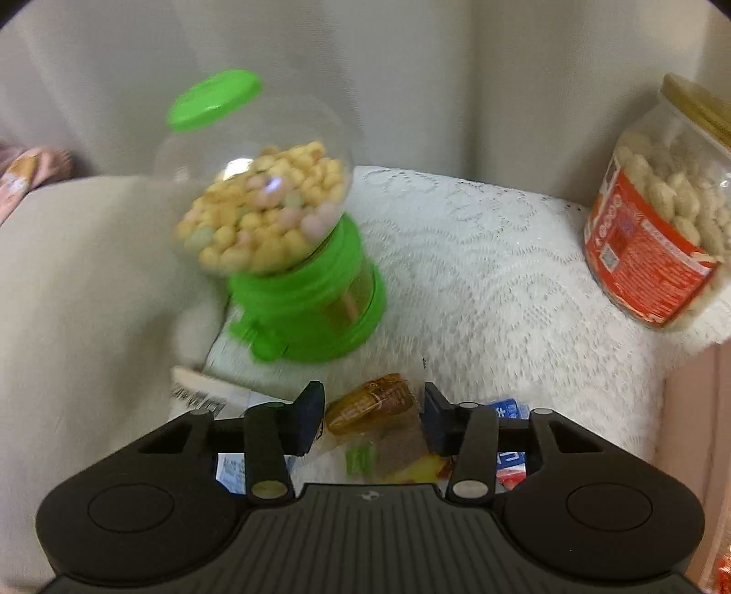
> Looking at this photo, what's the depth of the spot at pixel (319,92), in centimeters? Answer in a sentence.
The range from the camera to the spot at pixel (319,92) is 22.0 centimeters.
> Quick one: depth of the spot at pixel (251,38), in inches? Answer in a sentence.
In camera coordinates, the spot at pixel (251,38) has a depth of 7.5 inches.
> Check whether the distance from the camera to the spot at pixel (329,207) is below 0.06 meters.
no
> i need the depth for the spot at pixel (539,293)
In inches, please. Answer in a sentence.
From where the picture was taken, the spot at pixel (539,293) is about 8.0 inches away.
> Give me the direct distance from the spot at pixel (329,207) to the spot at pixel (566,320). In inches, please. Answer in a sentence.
The distance of the spot at pixel (329,207) from the spot at pixel (566,320) is about 6.3 inches.
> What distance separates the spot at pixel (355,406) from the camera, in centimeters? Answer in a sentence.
The range from the camera to the spot at pixel (355,406) is 16.2 centimeters.
